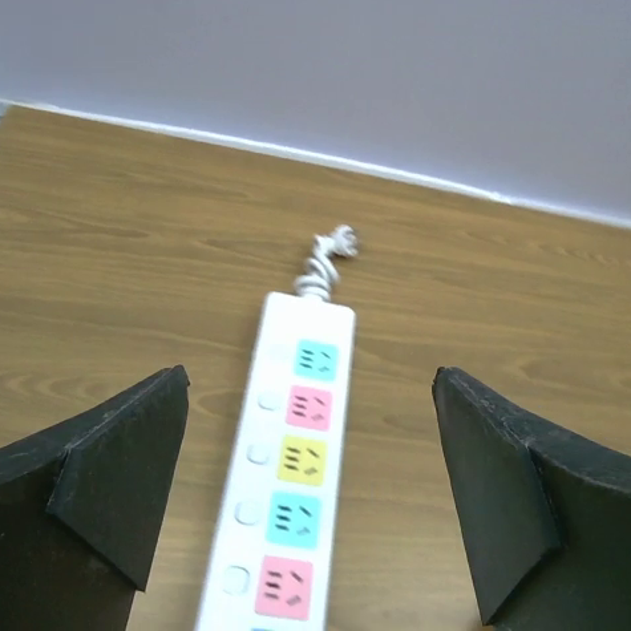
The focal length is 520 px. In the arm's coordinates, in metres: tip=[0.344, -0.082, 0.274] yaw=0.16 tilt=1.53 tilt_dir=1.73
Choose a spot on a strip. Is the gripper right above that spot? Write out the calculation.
Strip: at (288, 484)
Where the gripper would land: (245, 558)
Gap right in the image ≈ 0.026 m
Gap up in the image ≈ 0.049 m
Image right, in the arm's axes = (cos(yaw), sin(yaw)) = (cos(0.16), sin(0.16)) = (0.987, 0.159)
Image up, in the arm's axes = (-sin(yaw), cos(yaw)) = (-0.159, 0.987)
Move = gap right × image right + gap up × image up = 0.026 × (0.987, 0.159) + 0.049 × (-0.159, 0.987) = (0.018, 0.052) m
Goal = tip + move = (0.344, -0.082) + (0.018, 0.052) = (0.362, -0.030) m
Distance to move = √(0.018² + 0.052²) = 0.055 m
Lined up (within 0.02 m)? 0.055 ≥ 0.02, so no
